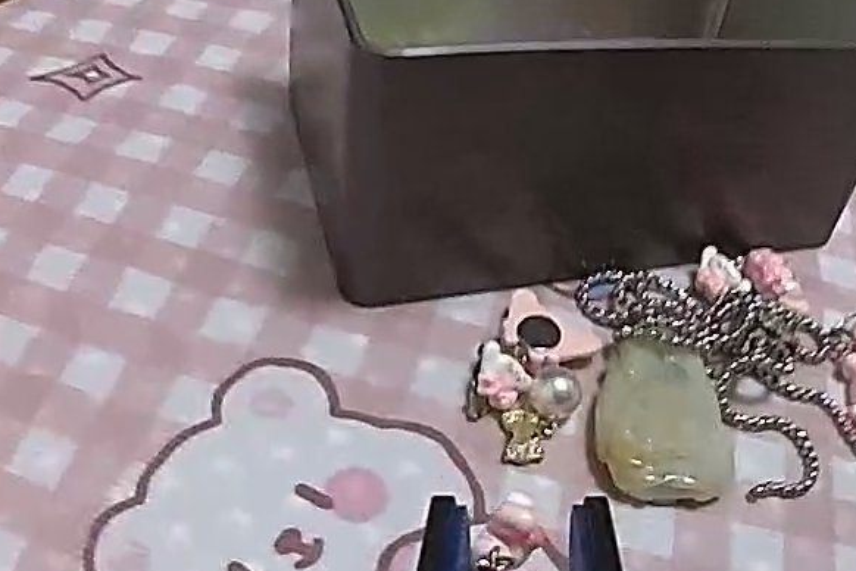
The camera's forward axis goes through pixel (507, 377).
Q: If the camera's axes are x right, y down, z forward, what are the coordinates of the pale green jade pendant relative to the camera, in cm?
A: 2.8, 2.9, 18.5
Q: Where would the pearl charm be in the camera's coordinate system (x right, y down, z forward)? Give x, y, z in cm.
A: 0.8, 1.9, 19.3
